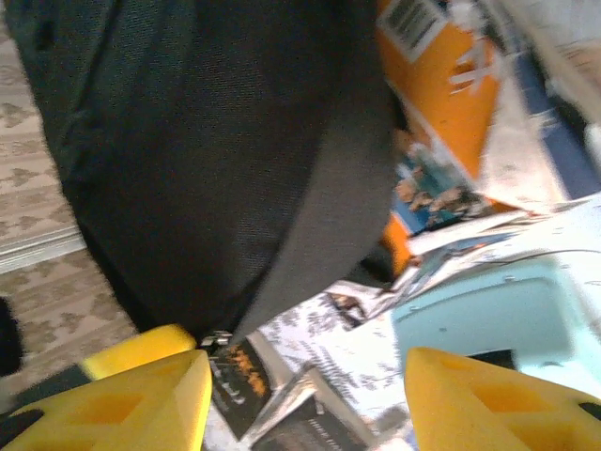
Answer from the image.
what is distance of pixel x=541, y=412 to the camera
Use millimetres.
Somewhere near 61 millimetres.
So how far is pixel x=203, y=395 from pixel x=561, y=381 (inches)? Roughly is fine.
Straight line: 7 inches.
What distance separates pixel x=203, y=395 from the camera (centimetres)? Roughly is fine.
9 centimetres from the camera.
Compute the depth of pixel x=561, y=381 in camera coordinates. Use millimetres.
Around 175 millimetres.
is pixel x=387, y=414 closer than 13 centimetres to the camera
No.
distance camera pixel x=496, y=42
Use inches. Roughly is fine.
Looks like 7 inches.
